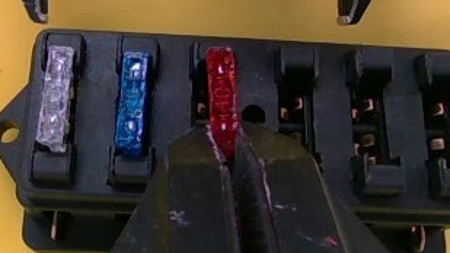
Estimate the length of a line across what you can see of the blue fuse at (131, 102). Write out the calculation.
Real span ≈ 2.1 cm
Edges: (128, 156), (135, 53)
Span in pixels = √((135 - 128)² + (156 - 53)²) = 103 px
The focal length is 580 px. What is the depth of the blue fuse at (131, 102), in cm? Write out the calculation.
Distance from the camera = focal length × real span / span in pixels = 580 × 2.1 / 103 = 11.8 cm
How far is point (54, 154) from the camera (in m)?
0.110
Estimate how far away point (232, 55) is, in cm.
11.6
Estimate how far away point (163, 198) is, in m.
0.073
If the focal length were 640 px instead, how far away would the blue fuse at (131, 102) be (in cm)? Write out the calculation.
Distance from the camera = focal length × real span / span in pixels = 640 × 2.1 / 103 = 13.0 cm
